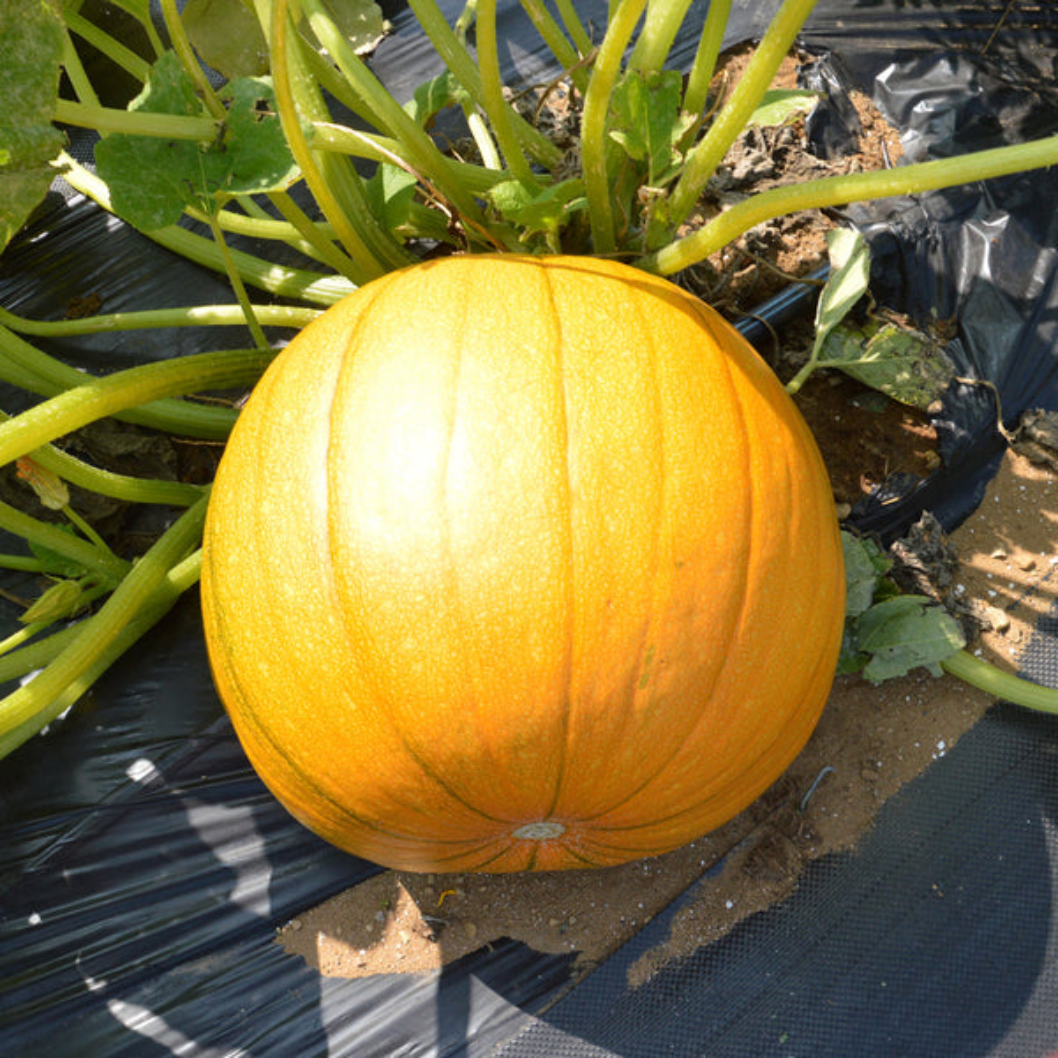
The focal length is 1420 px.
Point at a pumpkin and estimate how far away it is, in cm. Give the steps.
Location: (519, 568)
Edges: (207, 595), (836, 542)
Size in pixels = sqrt((836 - 207)**2 + (595 - 542)**2) = 631 px
Physical size ~ 33.2 cm
Distance from the camera = focal length * physical size / size in pixels = 1420 * 33.2 / 631 = 74.7 cm
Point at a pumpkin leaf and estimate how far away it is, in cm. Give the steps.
Location: (193, 163)
Edges: (104, 178), (279, 122)
Size in pixels = sqrt((279 - 104)**2 + (178 - 122)**2) = 184 px
Physical size ~ 10.6 cm
Distance from the camera = focal length * physical size / size in pixels = 1420 * 10.6 / 184 = 81.8 cm
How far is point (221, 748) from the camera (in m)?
0.978
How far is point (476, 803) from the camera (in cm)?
75.7
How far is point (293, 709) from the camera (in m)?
0.757
